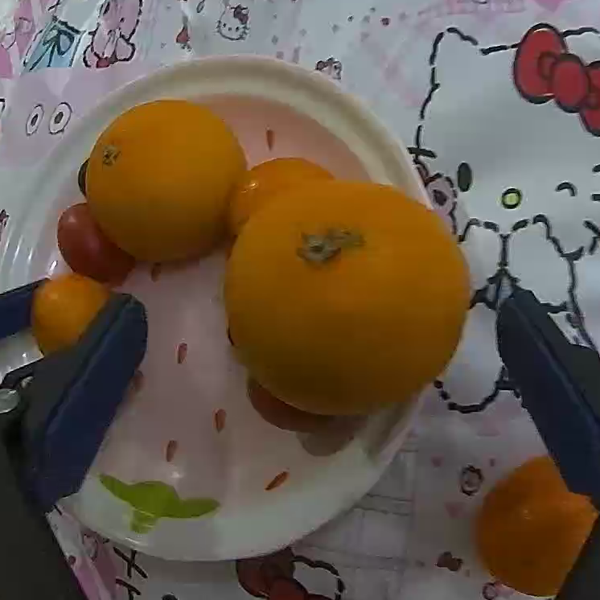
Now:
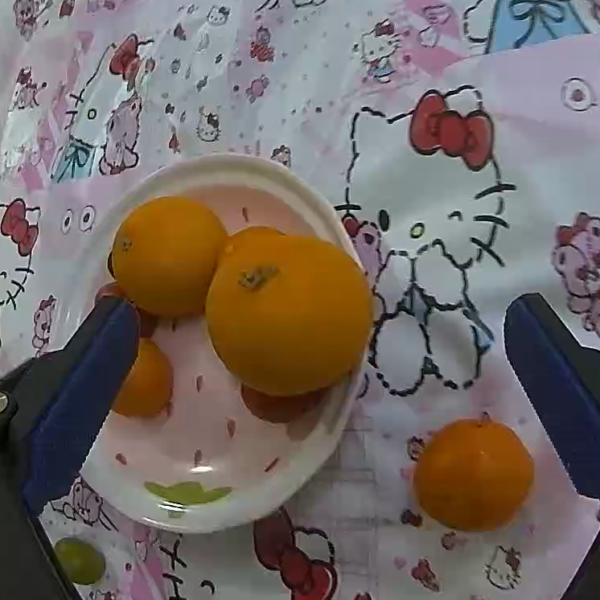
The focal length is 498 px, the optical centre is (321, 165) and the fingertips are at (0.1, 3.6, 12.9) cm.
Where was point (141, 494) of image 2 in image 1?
[97, 491]
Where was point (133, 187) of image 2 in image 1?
[124, 86]
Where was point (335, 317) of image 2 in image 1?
[431, 316]
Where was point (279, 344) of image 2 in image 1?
[348, 346]
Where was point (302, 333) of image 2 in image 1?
[389, 336]
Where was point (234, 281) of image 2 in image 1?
[288, 246]
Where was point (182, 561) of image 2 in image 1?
[142, 571]
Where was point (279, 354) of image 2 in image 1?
[345, 359]
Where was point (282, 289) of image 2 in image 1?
[363, 270]
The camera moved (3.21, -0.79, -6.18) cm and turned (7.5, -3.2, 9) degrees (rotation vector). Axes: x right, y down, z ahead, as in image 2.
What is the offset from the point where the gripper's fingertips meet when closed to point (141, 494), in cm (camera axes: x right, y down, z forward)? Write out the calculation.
Match in image 1: (97, 491)
Lens distortion: significant, but it mostly cancels in the depth
With the camera's turn undone = (97, 491) rotated by (-7.5, 3.2, -9) degrees = (171, 618)
Disparity in y = 618 - 494 = 124 px
Pixels from centre = 618 - 165 = 453 px
Depth = (focal length * move down - pixels from centre * move ahead) / disparity = (498 * (-0.79) - 453 * (-6.18)) / 124 = (-393.42 - (-2799.54)) / 124 = 2406.12 / 124 = 19.4 cm
Right of the camera ~ -8.9 cm
Down from the camera ~ 16.2 cm
Offset = (right, down, depth) - fingertips = (-8.9, 16.2, 19.4) - (0.1, 3.6, 12.9) = (-9.0, 12.6, 6.5) cm
Would closing now pinch that exact spot? no
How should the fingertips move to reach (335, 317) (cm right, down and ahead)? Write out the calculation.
Match in image 1: (431, 316)
Lens distortion: small
With the camera's turn undone = (431, 316) rotated by (-7.5, 3.2, -9) degrees = (496, 370)
Disparity in x = 496 - 335 = 161 px
Pixels from centre = 496 - 321 = 175 px
Depth = (focal length * move right - pixels from centre * move ahead) / disparity = (498 * 3.21 - 175 * (-6.18)) / 161 = (1598.58 - (-1081.5)) / 161 = 2680.08 / 161 = 16.6 cm
Right of the camera = (x - centre x) * depth / focal length = (335 - 321) * 16.6 / 498 = 0.5 cm
Down from the camera = (y - centre y) * depth / focal length = (317 - 165) * 16.6 / 498 = 5.1 cm
Offset = (right, down, depth) - fingertips = (0.5, 5.1, 16.6) - (0.1, 3.6, 12.9) = (0.4, 1.5, 3.7) cm
Would closing now pinch that exact spot? no
